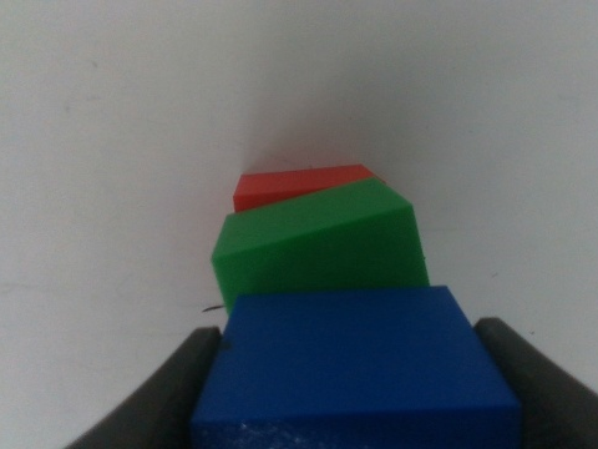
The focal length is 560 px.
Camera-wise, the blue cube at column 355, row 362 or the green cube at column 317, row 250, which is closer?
the blue cube

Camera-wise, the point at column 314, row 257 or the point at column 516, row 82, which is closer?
the point at column 314, row 257

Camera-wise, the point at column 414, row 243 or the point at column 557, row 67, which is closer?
the point at column 414, row 243

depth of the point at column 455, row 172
22.5 centimeters

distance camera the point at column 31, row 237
22.5 centimeters

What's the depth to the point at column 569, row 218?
23.0 centimeters

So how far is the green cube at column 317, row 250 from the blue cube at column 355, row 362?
3.9 centimeters

